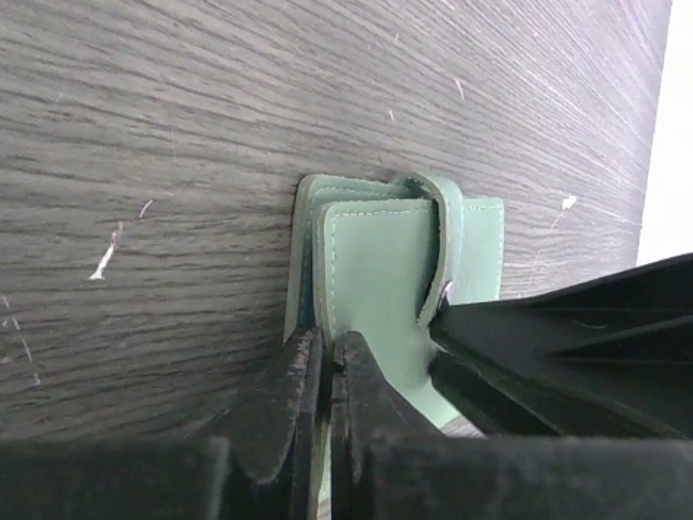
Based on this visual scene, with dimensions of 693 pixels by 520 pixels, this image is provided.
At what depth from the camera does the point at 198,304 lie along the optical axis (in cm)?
12.5

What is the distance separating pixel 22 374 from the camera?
3.73 inches

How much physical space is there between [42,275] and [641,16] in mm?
483

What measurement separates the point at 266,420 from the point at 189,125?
0.192 feet

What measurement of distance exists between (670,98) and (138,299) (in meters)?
0.62

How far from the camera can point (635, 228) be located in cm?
56.0

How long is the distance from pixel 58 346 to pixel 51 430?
1.4cm

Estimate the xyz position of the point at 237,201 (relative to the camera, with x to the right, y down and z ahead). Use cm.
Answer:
(-2.3, -1.2, 13.1)

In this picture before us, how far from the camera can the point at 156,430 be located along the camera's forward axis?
119 millimetres

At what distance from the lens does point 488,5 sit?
228 mm

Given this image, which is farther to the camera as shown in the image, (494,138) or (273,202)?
(494,138)

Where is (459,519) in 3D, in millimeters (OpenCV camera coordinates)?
(6, 13, 32)

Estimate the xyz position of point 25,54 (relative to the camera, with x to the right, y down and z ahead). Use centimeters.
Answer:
(-4.6, -3.0, 9.0)

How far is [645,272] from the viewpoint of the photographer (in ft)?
0.53

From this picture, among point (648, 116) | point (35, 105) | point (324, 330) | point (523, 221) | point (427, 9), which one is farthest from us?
point (648, 116)

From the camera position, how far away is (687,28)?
1.941 ft

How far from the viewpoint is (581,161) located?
370 mm

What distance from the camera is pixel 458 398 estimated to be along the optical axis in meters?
0.17

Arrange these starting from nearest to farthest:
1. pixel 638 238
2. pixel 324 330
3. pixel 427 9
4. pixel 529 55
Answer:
pixel 324 330 < pixel 427 9 < pixel 529 55 < pixel 638 238

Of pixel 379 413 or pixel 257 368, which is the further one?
pixel 257 368

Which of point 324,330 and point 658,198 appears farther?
point 658,198

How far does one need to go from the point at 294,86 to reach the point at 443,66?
78mm

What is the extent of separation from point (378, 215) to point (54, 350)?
83 millimetres
